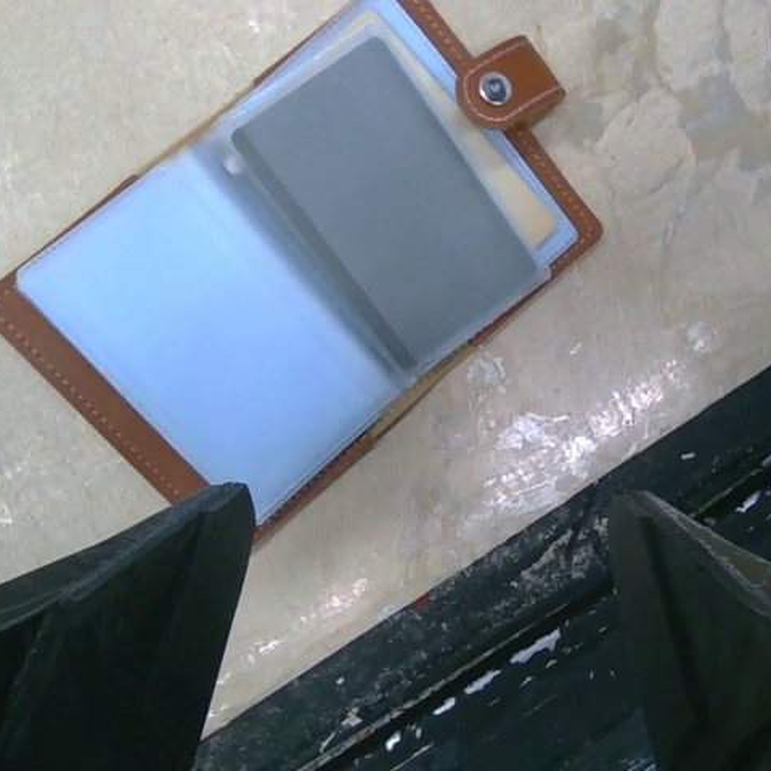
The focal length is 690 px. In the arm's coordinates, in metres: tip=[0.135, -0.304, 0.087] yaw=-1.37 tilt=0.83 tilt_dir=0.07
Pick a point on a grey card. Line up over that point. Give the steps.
Grey card: pixel (352, 156)
Where the gripper would land: (403, 460)
Gap right in the picture ≈ -0.017 m
Gap up in the picture ≈ 0.092 m
Picture right, in the arm's axes = (cos(yaw), sin(yaw)) = (cos(-1.37), sin(-1.37)) = (0.199, -0.980)
Picture up, in the arm's axes = (-sin(yaw), cos(yaw)) = (0.980, 0.199)
Move = gap right × picture right + gap up × picture up = -0.017 × (0.199, -0.980) + 0.092 × (0.980, 0.199) = (0.087, 0.035) m
Target = tip + move = (0.135, -0.304) + (0.087, 0.035) = (0.222, -0.269) m
Distance to move = √(0.087² + 0.035²) = 0.094 m
Lined up to begin with (within 0.02 m)? 0.094 ≥ 0.02, so no
